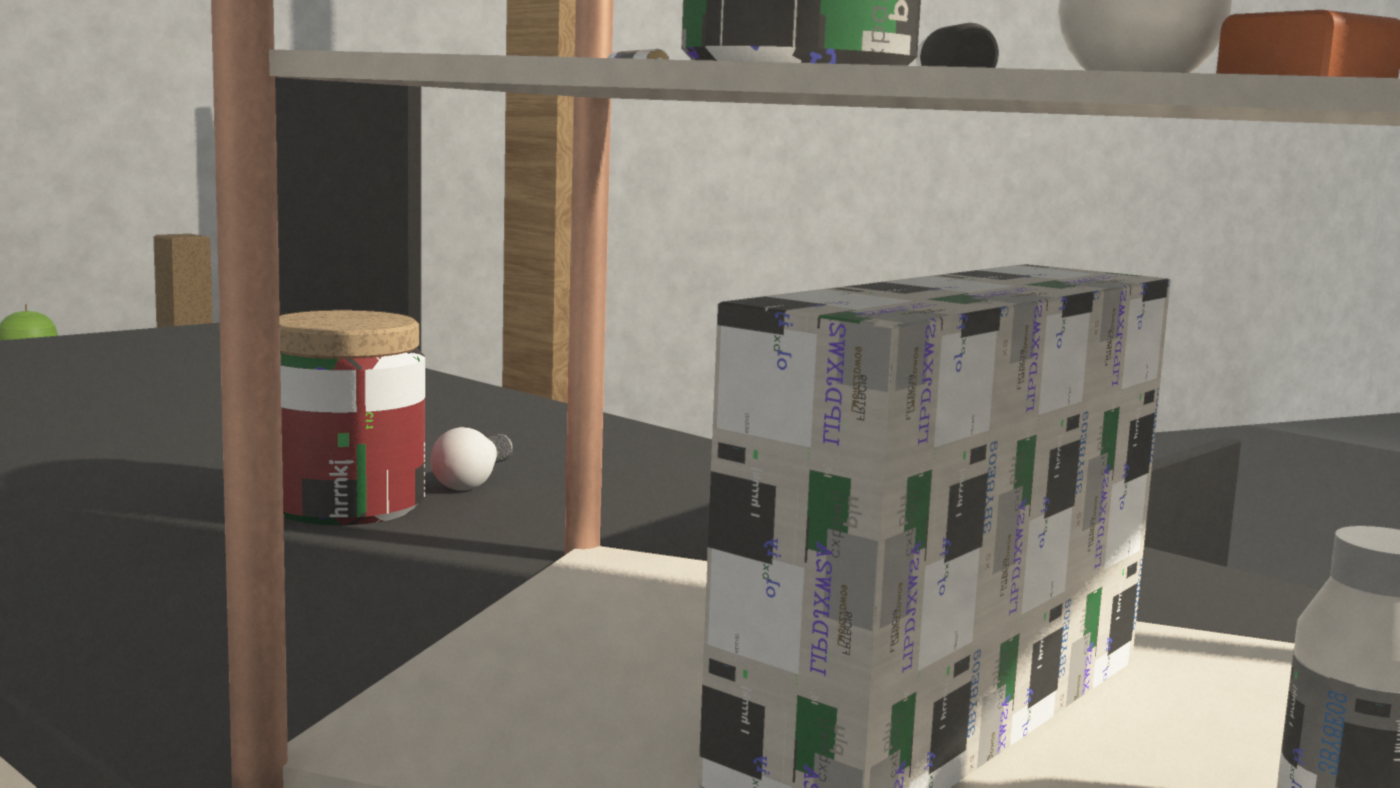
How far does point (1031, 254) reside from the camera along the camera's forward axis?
14.482 ft

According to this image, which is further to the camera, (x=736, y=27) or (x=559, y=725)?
(x=559, y=725)

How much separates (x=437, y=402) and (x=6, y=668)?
1.787 feet

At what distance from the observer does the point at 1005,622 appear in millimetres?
480

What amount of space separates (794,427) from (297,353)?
40.2 centimetres

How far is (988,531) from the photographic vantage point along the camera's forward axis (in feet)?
1.51

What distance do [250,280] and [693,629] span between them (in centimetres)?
25.7

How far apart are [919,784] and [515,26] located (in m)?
2.39

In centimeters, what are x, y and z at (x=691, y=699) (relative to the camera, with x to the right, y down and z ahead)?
(-0.3, 11.4, 53.1)

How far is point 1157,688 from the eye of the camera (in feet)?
1.83

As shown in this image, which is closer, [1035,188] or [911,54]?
[911,54]

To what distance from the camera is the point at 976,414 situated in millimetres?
441

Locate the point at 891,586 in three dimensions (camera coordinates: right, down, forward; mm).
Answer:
(56, 56, 414)

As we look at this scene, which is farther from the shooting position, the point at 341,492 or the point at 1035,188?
the point at 1035,188

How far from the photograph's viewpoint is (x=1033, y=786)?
471 millimetres

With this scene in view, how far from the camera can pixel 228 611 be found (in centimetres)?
45.2

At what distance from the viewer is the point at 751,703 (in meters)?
0.44
